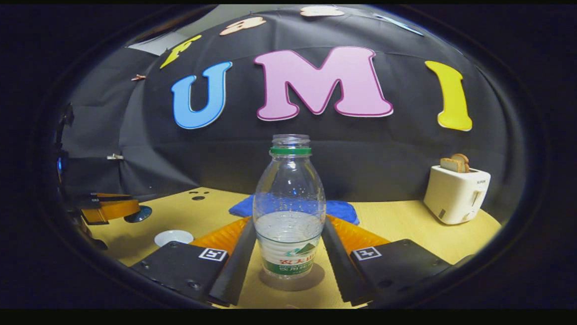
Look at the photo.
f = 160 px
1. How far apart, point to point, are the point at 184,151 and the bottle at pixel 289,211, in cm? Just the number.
63.8
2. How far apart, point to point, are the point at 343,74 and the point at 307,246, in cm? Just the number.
56.1
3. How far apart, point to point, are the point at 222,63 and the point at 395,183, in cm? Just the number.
87.2
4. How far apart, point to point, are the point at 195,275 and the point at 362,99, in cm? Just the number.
58.7
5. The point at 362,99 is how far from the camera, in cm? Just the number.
46.7
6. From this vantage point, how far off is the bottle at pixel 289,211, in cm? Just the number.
11.3
